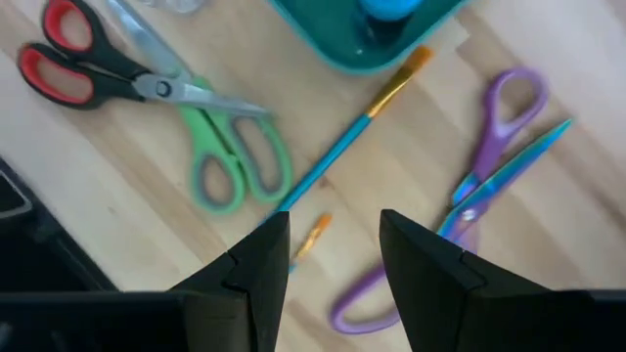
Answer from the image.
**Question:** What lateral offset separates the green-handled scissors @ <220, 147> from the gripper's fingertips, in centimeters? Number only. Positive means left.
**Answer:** +7.4

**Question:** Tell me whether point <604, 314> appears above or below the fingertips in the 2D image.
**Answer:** below

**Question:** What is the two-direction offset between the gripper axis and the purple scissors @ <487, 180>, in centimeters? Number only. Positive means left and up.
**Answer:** (-10.5, -2.1)

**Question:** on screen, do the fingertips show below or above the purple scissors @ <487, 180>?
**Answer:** below

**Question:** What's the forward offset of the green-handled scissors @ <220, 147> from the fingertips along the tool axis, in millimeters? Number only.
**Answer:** 119

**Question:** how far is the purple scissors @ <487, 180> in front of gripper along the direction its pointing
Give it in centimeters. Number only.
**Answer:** 9.7

